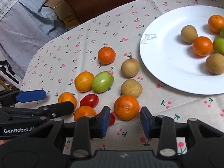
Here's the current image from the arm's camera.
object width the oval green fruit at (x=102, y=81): 0.037 metres.
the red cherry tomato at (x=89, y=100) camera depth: 0.211 metres.
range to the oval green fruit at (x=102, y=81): 0.221 metres.
